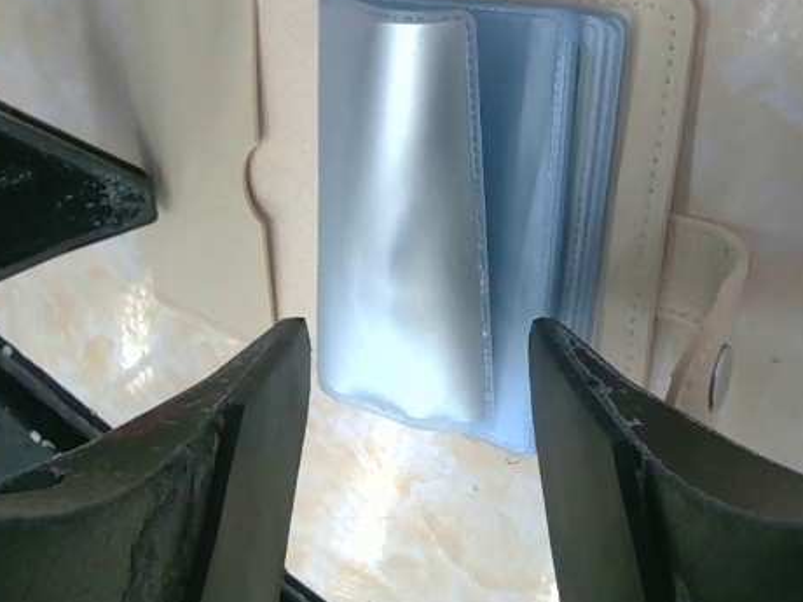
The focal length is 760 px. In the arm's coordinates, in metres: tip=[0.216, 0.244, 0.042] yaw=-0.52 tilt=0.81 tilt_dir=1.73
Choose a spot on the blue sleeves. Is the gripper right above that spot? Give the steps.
Blue sleeves: at (432, 189)
Spot straight below the gripper: (449, 314)
Gap right in the picture ≈ -0.003 m
Gap up in the picture ≈ 0.027 m
Picture right, in the arm's axes = (cos(yaw), sin(yaw)) = (cos(-0.52), sin(-0.52)) = (0.868, -0.497)
Picture up, in the arm's axes = (-sin(yaw), cos(yaw)) = (0.497, 0.868)
Move = gap right × picture right + gap up × picture up = -0.003 × (0.868, -0.497) + 0.027 × (0.497, 0.868) = (0.011, 0.025) m
Target = tip + move = (0.216, 0.244) + (0.011, 0.025) = (0.227, 0.269) m
Length of the move = √(0.011² + 0.025²) = 0.027 m
Lined up (within 0.02 m)? 0.027 ≥ 0.02, so no
